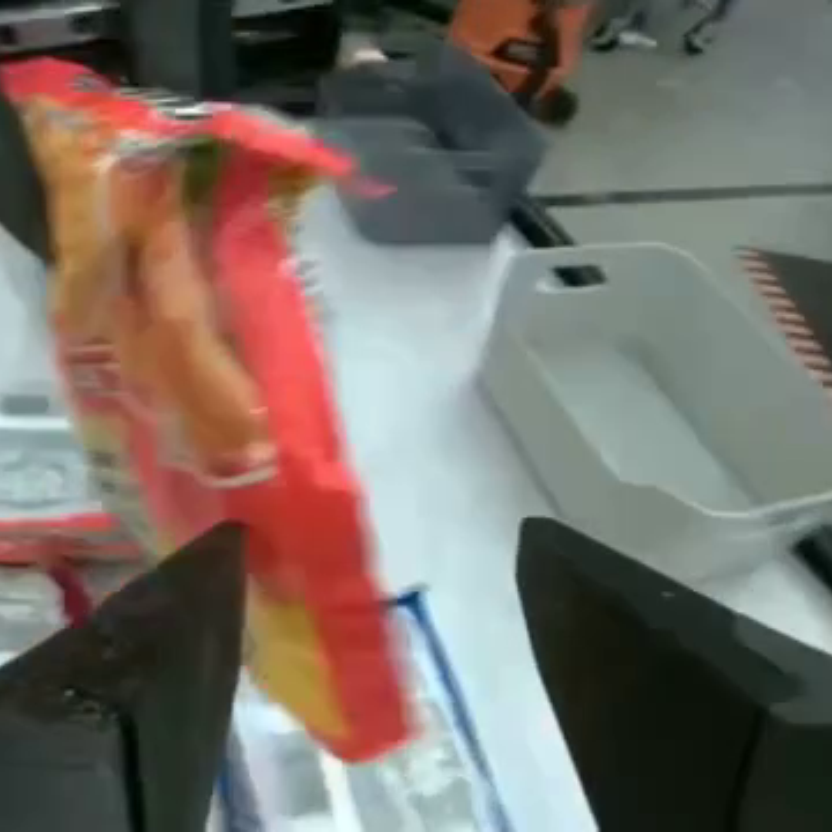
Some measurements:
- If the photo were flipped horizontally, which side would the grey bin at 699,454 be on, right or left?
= left
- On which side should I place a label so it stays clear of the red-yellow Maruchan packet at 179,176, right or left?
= right
